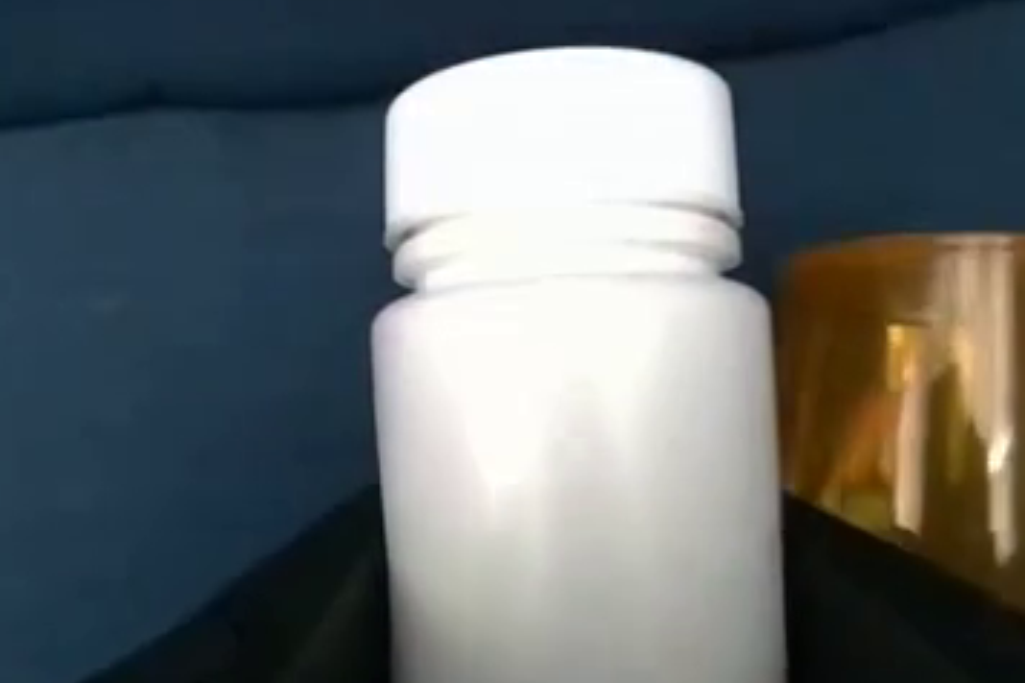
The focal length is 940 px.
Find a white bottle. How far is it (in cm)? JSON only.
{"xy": [557, 502], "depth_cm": 7.8}
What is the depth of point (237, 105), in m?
0.140
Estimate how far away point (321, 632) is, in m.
0.070
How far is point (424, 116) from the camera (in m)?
0.088
